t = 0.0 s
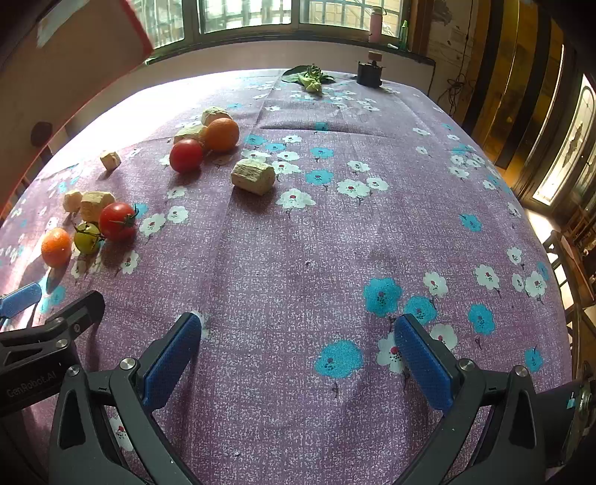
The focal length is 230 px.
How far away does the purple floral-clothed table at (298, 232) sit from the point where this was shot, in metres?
0.147 metres

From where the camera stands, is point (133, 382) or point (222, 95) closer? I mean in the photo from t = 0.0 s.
Point (133, 382)

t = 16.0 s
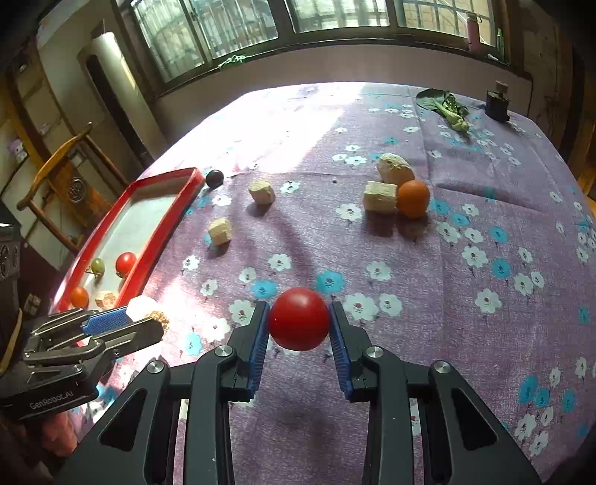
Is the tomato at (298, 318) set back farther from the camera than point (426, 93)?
No

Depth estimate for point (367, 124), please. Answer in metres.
0.329 metres

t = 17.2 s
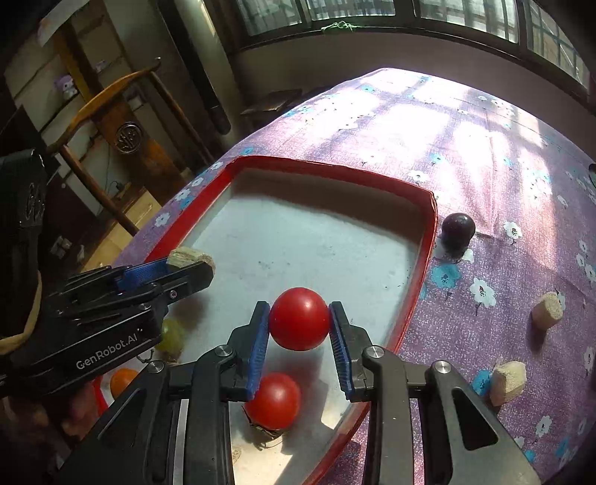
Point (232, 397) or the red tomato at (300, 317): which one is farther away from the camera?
The red tomato at (300, 317)

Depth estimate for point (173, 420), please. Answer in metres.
0.053 metres

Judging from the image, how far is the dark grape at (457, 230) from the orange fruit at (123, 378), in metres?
0.273 metres

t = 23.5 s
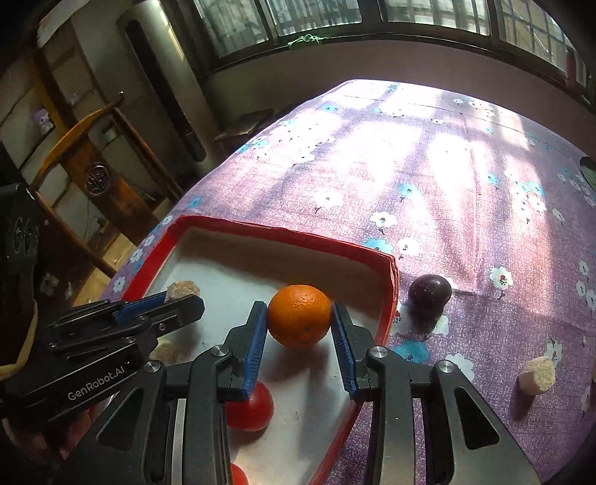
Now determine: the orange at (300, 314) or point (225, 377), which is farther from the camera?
The orange at (300, 314)

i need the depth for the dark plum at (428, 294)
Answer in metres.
0.114 metres

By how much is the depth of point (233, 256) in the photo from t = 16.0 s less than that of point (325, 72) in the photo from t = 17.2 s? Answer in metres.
0.852 metres

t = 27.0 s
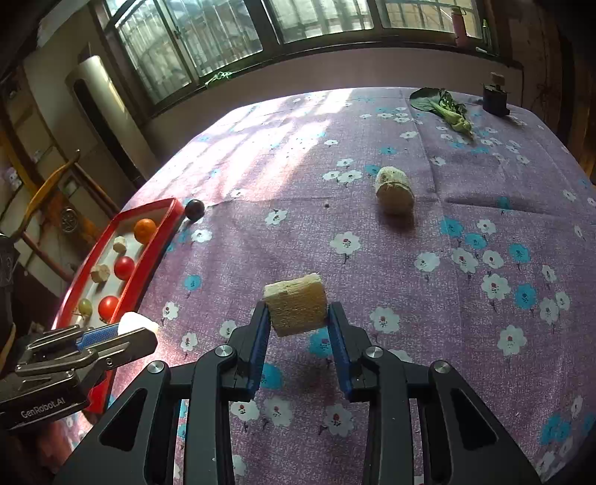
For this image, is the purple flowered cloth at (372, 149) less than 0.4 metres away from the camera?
Yes

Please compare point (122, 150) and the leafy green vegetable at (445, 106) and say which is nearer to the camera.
The leafy green vegetable at (445, 106)

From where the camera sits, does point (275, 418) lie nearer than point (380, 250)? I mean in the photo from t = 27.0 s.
Yes

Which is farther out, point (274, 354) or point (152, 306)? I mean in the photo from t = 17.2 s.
Point (274, 354)

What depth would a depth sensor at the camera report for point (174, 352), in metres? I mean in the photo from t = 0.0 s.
0.079 metres

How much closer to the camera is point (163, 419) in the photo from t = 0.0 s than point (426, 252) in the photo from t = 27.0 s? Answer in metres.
0.082 metres

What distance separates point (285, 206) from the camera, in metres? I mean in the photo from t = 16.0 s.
0.246 metres

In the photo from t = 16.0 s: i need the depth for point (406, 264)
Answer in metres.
0.174 metres

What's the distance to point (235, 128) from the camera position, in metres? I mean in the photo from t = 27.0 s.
0.499 metres

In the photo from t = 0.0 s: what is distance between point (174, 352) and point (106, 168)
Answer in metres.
0.270 metres

